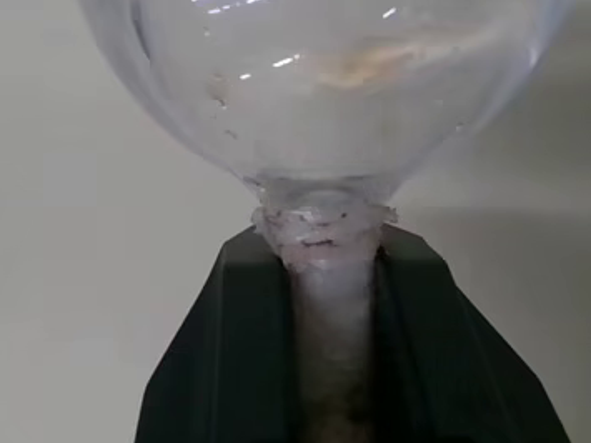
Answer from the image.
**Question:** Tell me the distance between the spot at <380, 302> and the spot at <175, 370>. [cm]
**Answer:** 2.4 cm.

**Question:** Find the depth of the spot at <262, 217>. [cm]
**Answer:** 8.2 cm.

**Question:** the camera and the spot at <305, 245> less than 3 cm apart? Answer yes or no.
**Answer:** No.

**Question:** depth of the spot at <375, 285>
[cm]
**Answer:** 7.7 cm.

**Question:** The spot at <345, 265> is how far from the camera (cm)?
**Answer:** 7.7 cm.

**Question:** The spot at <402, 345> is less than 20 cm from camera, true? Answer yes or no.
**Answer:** Yes.

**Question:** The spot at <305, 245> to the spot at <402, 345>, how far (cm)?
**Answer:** 1.6 cm.

